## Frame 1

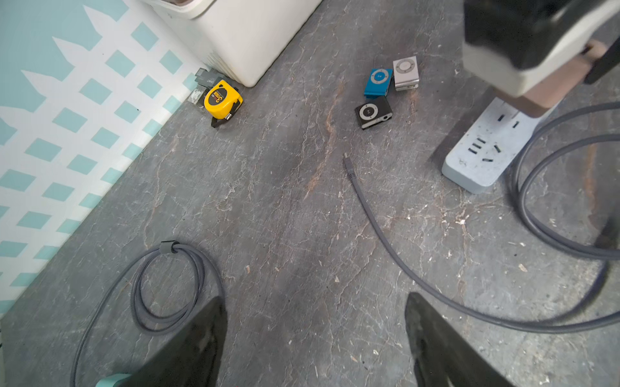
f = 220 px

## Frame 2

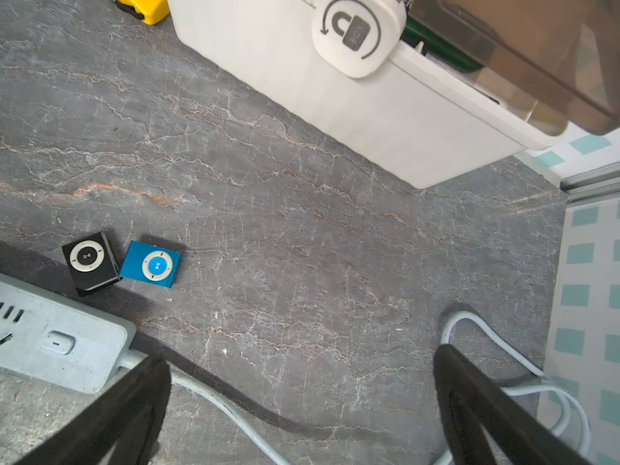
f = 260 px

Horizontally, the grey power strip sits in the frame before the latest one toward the right.
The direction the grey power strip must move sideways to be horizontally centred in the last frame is right.
